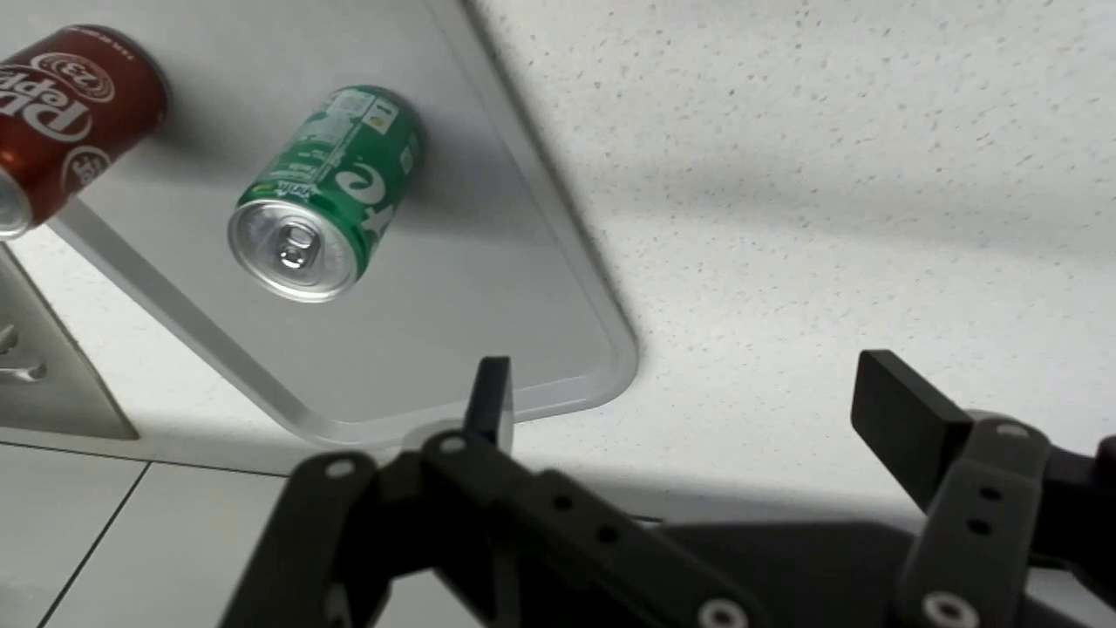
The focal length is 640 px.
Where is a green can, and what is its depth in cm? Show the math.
Location: (319, 201)
Edges: (282, 150), (383, 236)
Apparent span = sqrt((383 - 282)**2 + (236 - 150)**2) = 133 px
True span ~ 5.4 cm
Distance = focal length * true span / apparent span = 640 * 5.4 / 133 = 26.0 cm
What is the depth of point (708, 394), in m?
0.460
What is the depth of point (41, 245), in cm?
42.6
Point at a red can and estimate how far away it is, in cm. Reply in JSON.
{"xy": [83, 84], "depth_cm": 28.7}
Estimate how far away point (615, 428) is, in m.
0.500
